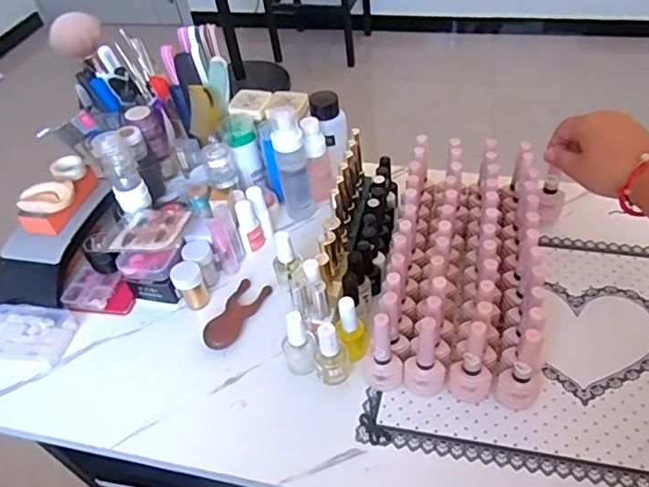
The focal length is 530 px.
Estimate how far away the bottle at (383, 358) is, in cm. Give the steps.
Edge pixels: (384, 313), (384, 391)
True size ≈ 6.9 cm
Size in the image = 391 - 313 = 78 px
Distance from the camera = focal length · true size / size in the image = 530 · 6.9 / 78 = 46.9 cm
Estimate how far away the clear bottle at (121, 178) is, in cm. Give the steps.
Edge pixels: (102, 132), (141, 211)
True size ≈ 9.7 cm
Size in the image = √((141 - 102)² + (211 - 132)²) = 88 px
Distance from the camera = focal length · true size / size in the image = 530 · 9.7 / 88 = 58.4 cm
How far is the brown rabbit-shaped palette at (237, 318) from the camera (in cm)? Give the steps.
Edge pixels: (266, 285), (213, 349)
True size ≈ 8.9 cm
Size in the image = √((266 - 213)² + (349 - 285)²) = 83 px
Distance from the camera = focal length · true size / size in the image = 530 · 8.9 / 83 = 56.8 cm
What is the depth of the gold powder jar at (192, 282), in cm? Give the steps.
Edge pixels: (181, 261), (200, 309)
True size ≈ 5.5 cm
Size in the image = √((200 - 181)² + (309 - 261)²) = 52 px
Distance from the camera = focal length · true size / size in the image = 530 · 5.5 / 52 = 56.1 cm
